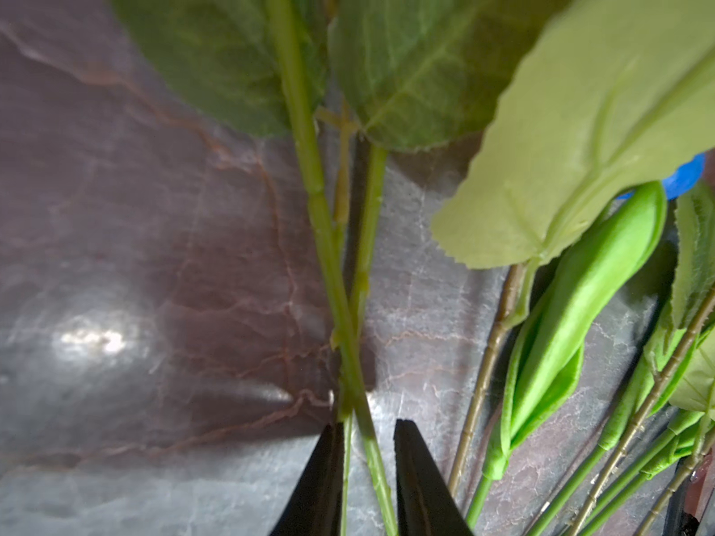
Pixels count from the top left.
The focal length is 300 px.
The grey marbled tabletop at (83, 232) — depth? 6.4 cm
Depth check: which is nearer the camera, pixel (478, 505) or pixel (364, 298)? Pixel (364, 298)
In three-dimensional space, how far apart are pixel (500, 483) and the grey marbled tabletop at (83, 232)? 19.1 cm
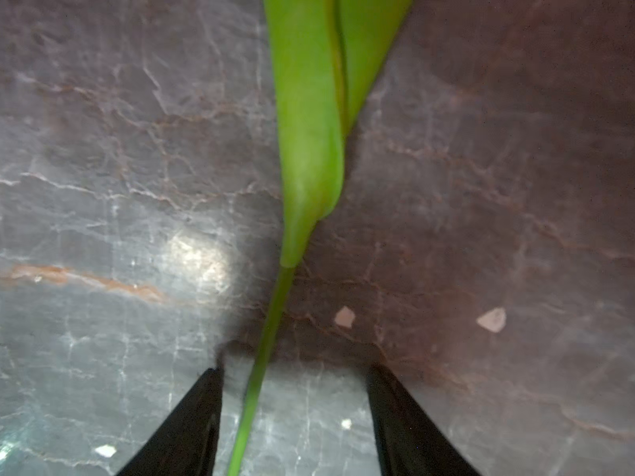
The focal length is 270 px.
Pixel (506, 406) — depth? 10.5 cm
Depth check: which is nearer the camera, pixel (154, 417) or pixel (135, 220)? Pixel (135, 220)
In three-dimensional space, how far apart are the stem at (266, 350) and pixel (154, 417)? 5.6 cm
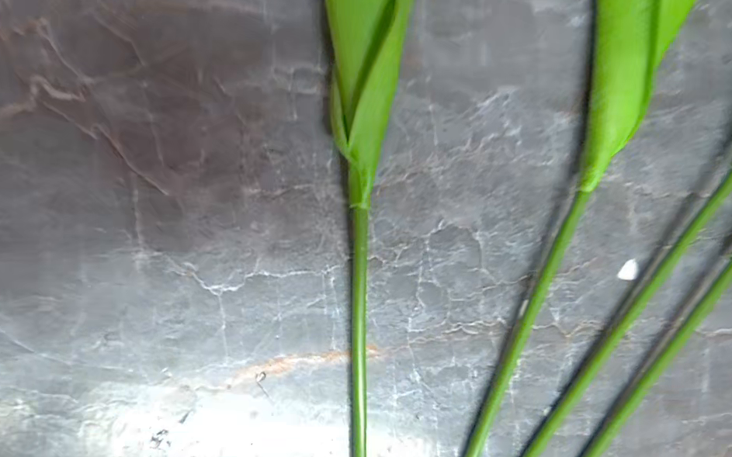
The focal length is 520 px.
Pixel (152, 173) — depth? 15.4 cm
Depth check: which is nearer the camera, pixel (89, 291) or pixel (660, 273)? Pixel (89, 291)
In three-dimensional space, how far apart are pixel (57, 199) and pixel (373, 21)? 10.5 cm
